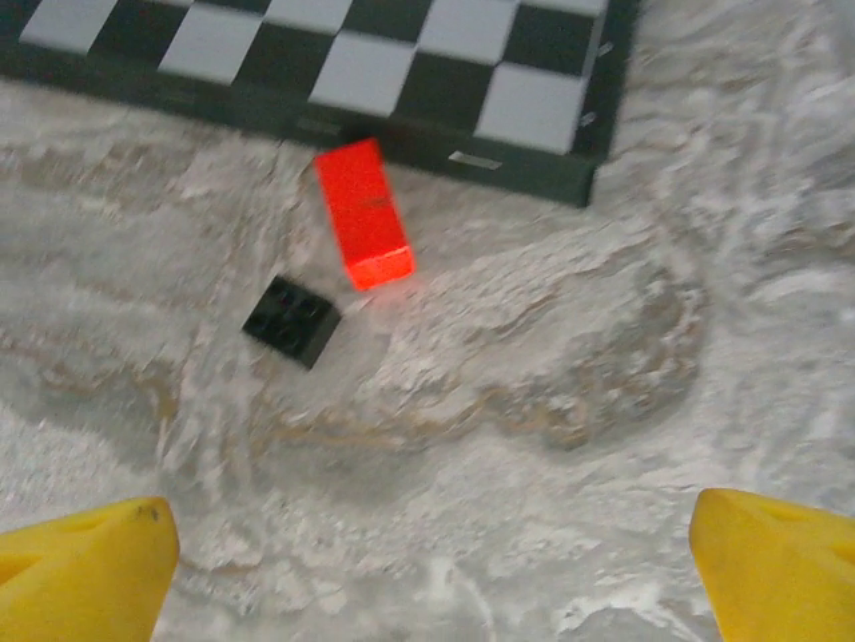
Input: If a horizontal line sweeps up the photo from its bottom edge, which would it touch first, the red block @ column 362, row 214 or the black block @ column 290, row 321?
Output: The black block.
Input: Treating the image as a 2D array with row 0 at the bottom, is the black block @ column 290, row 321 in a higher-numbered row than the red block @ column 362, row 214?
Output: No.
